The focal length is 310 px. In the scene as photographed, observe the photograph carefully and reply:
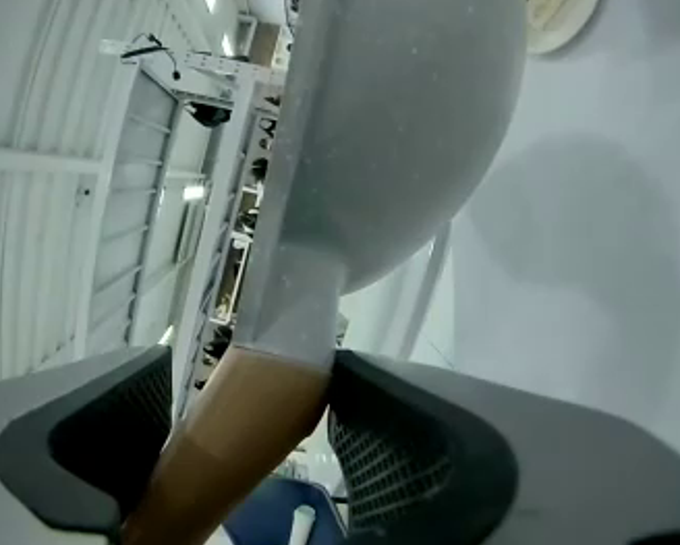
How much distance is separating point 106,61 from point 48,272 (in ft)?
6.033

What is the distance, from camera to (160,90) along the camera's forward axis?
1.034 meters

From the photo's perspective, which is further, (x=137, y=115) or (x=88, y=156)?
(x=88, y=156)

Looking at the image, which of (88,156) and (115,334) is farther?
(88,156)

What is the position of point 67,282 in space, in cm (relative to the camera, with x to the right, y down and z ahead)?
(-236.1, 21.4, 214.8)

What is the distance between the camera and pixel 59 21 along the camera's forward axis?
1.012 meters

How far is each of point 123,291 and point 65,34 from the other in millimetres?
1758

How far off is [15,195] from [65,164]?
0.397 m

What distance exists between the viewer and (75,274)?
2.246m

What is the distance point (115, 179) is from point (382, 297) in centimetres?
121.4

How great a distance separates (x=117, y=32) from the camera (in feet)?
5.279

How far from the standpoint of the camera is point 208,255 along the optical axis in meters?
0.984

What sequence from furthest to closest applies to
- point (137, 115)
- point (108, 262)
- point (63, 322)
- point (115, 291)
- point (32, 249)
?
point (63, 322)
point (32, 249)
point (115, 291)
point (108, 262)
point (137, 115)

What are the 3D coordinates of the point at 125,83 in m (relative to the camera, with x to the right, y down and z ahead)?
(-0.715, -0.632, 0.770)

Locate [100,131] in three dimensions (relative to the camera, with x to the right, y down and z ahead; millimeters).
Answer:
(-2002, -1143, 1957)

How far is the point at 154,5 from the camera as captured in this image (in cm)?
194.7

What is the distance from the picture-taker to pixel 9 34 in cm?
71.6

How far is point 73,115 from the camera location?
1.542 m

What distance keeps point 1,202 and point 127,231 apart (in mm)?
1045

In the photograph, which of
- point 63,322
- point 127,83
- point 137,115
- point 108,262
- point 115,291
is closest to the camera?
point 127,83

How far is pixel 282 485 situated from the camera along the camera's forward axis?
121.5cm

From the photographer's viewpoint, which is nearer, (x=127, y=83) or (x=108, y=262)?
(x=127, y=83)

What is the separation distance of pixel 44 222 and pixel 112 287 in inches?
48.31
